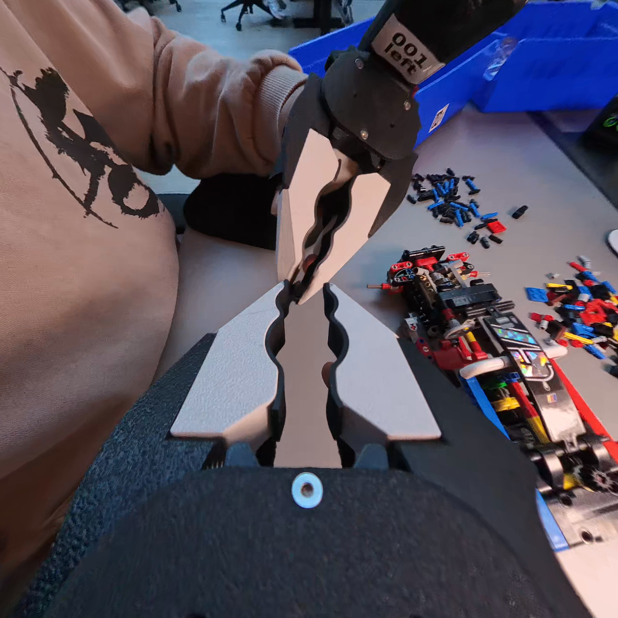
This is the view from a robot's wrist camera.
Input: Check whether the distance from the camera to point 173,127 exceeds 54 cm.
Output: No.
